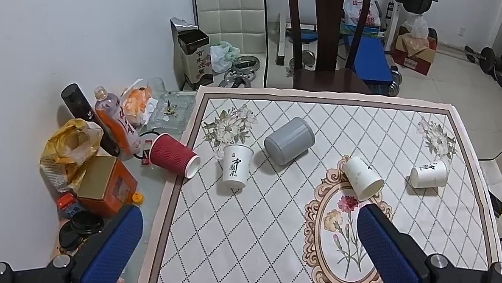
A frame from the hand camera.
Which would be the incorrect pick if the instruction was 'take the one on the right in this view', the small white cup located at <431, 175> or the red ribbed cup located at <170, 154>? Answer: The red ribbed cup
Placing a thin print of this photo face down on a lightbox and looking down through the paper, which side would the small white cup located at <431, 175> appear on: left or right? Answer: Left
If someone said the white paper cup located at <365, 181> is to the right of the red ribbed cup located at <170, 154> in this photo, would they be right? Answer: Yes
